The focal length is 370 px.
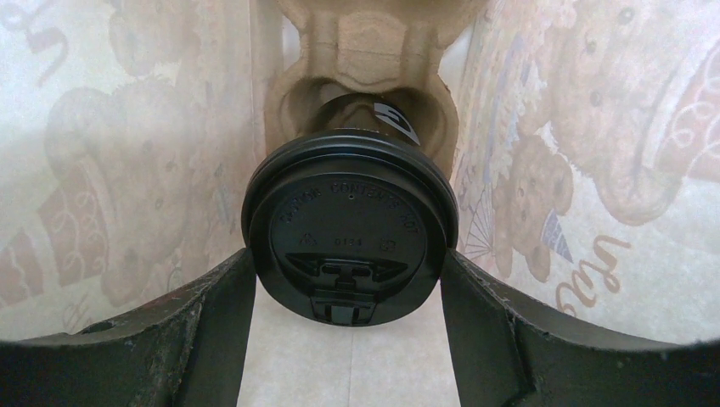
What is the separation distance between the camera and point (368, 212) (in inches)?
5.19

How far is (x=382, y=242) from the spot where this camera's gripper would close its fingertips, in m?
0.018

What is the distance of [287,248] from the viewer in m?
0.139

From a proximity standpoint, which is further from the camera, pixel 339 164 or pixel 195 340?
pixel 339 164

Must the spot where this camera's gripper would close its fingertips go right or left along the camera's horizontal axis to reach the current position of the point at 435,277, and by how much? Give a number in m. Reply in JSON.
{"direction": "right", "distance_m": 0.033}

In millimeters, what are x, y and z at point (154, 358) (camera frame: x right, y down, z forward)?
(-39, 29, 68)

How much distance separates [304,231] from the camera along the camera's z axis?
13.6cm

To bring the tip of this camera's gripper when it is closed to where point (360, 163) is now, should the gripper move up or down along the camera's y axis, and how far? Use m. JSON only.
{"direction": "up", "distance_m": 0.035}

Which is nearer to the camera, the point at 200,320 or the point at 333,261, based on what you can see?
the point at 200,320

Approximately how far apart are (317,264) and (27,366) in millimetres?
100

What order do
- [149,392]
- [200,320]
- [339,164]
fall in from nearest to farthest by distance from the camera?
[149,392], [200,320], [339,164]

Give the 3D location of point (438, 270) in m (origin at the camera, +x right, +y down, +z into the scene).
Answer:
(0.030, 0.025, 0.142)

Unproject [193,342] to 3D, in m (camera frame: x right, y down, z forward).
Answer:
(-0.039, 0.032, 0.085)

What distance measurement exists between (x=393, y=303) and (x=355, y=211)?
0.042 m

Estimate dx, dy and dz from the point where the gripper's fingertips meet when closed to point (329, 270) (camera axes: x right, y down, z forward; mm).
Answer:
(-8, 4, -7)

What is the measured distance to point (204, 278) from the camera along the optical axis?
0.355ft

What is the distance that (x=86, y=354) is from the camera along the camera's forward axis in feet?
0.169

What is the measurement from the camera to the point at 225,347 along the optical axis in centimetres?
10.6

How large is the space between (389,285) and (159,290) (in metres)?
0.167

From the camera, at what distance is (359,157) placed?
0.131 m

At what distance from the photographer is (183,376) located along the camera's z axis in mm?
80

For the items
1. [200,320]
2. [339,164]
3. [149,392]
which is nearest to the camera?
[149,392]

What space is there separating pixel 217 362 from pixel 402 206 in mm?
75

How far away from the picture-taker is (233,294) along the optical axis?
0.113m

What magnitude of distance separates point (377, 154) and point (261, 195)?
0.151ft

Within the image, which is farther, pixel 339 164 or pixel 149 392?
pixel 339 164
